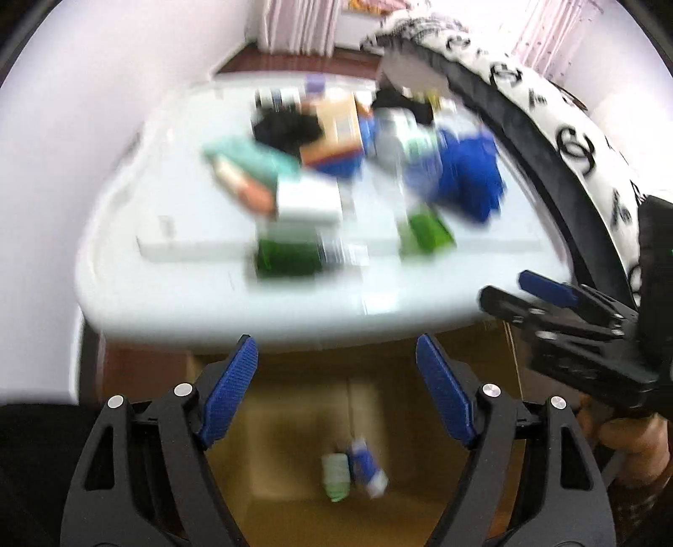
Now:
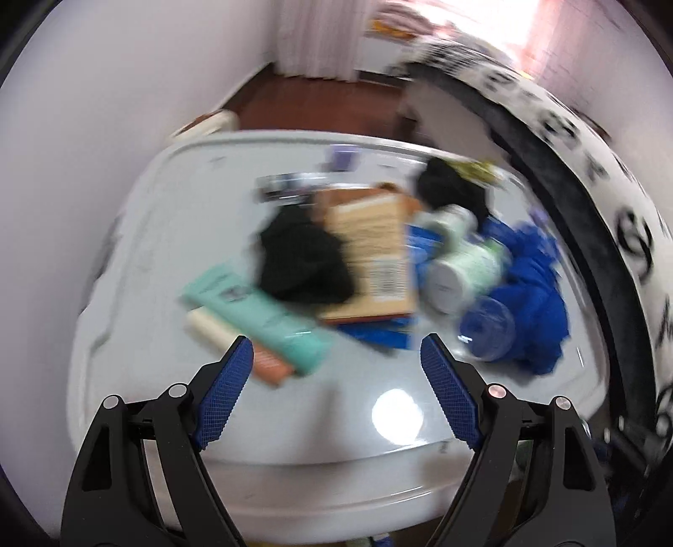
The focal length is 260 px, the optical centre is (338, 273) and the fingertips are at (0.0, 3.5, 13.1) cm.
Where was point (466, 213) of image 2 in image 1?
[408, 113]
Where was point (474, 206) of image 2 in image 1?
[418, 113]
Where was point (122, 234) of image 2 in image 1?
[148, 132]
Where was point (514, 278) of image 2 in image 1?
[447, 150]
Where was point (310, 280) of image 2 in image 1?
[292, 132]
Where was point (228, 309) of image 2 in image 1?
[236, 152]
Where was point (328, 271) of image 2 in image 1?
[303, 125]
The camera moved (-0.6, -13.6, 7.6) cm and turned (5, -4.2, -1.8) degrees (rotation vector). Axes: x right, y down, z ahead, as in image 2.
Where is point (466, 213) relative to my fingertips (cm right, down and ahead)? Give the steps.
Same point in image 1: (408, 113)
Lens distortion: too large to triangulate
Depth ≈ 26.1 cm
Right of the camera ≈ 14.4 cm
Down from the camera ≈ -6.7 cm
From the fingertips = (right, down, depth) - fingertips = (14.4, -6.7, 26.1) - (0.0, 3.5, 13.1) = (14.4, -10.2, 13.0) cm
If I closed now, would that point be between the fingertips? no
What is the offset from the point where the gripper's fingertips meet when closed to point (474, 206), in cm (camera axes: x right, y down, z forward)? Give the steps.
Same point in image 1: (418, 113)
Lens distortion: too large to triangulate
Depth ≈ 26.6 cm
Right of the camera ≈ 15.9 cm
Down from the camera ≈ -7.7 cm
From the fingertips = (right, down, depth) - fingertips = (15.9, -7.7, 26.6) - (0.0, 3.5, 13.1) = (15.9, -11.2, 13.5) cm
If I closed now, would that point be between the fingertips? no
